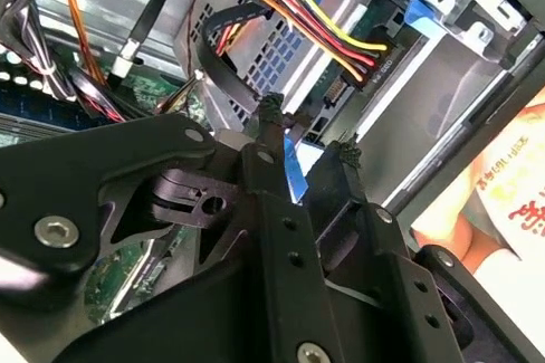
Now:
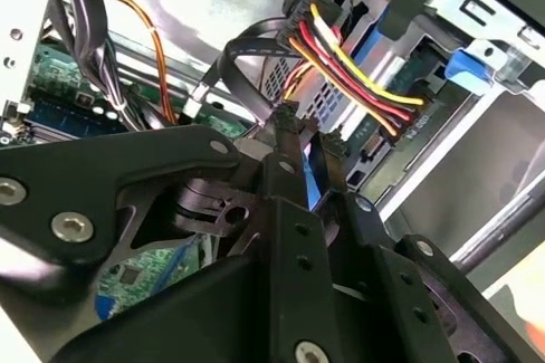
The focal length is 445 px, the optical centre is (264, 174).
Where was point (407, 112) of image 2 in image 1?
[371, 58]
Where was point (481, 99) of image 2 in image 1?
[428, 42]
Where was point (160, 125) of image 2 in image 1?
[92, 89]
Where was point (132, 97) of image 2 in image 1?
[57, 59]
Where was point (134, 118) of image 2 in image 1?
[63, 82]
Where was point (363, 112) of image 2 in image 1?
[327, 60]
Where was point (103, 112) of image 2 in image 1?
[10, 77]
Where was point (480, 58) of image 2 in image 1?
[433, 4]
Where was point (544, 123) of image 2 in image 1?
[465, 59]
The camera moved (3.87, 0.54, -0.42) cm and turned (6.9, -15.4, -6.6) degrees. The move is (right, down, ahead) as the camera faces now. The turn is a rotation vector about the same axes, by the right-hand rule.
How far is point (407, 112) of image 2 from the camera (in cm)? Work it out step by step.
In image 1: (371, 58)
Lens distortion: small
With the camera's turn undone = (371, 58) rotated by (-6.9, 15.4, 6.6) degrees = (517, 126)
Parallax in x = 517 - 407 = 110 px
Pixels from centre = 517 - 264 = 253 px
Depth = (focal length * move right - pixels from centre * move ahead) / parallax = (445 * 3.87 - 253 * (-0.42)) / 110 = (1722.15 - (-106.26)) / 110 = 1828.41 / 110 = 16.6 cm
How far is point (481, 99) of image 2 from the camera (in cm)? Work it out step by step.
In image 1: (428, 42)
Lens distortion: small
With the camera's turn undone = (428, 42) rotated by (-6.9, 15.4, 6.6) degrees = (589, 112)
Parallax in x = 589 - 481 = 108 px
Pixels from centre = 589 - 264 = 325 px
Depth = (focal length * move right - pixels from centre * move ahead) / parallax = (445 * 3.87 - 325 * (-0.42)) / 108 = (1722.15 - (-136.5)) / 108 = 1858.65 / 108 = 17.2 cm
